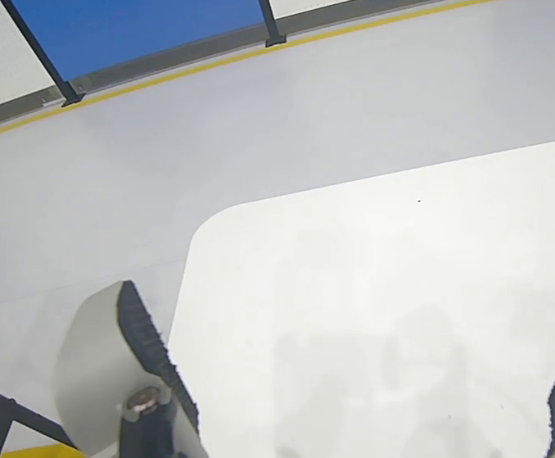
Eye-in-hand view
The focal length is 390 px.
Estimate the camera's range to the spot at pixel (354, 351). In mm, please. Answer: Roughly 273 mm
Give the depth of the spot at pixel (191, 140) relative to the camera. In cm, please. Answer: Roughly 229.4 cm
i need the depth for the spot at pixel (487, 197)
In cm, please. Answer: Roughly 35.1 cm
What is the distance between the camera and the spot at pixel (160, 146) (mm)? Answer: Roughly 2361 mm
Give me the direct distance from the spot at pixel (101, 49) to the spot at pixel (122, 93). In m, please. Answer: Roughly 0.304 m
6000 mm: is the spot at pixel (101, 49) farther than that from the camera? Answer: Nope
